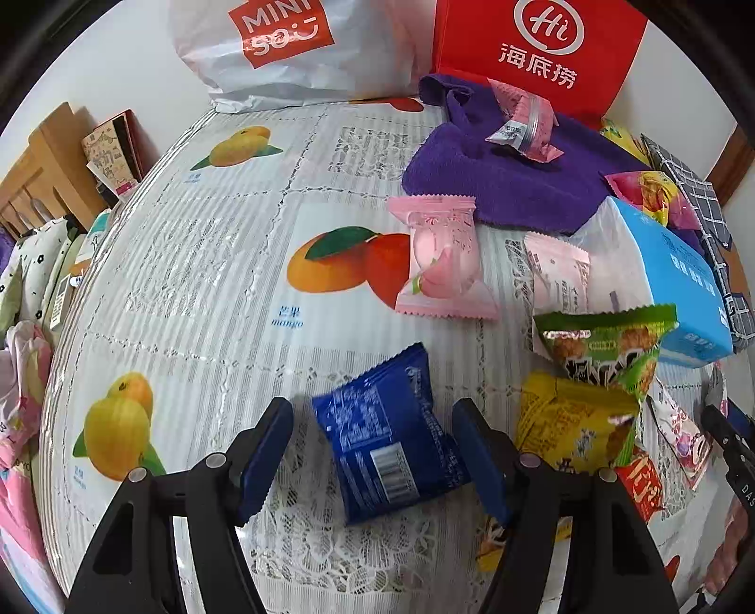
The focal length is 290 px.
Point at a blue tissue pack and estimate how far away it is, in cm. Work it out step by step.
Location: (397, 459)
Endpoints: (333, 452), (435, 417)
Apparent span = √((435 − 333)² + (452 − 417)²) = 108 px
True span ≈ 4.1 cm
Depth = focal length × true span / apparent span = 290 × 4.1 / 108 = 11.0 cm
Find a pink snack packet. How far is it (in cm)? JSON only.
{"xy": [444, 286], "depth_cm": 13.1}
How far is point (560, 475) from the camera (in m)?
0.067
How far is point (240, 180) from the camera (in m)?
0.183
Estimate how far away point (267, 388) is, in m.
0.124
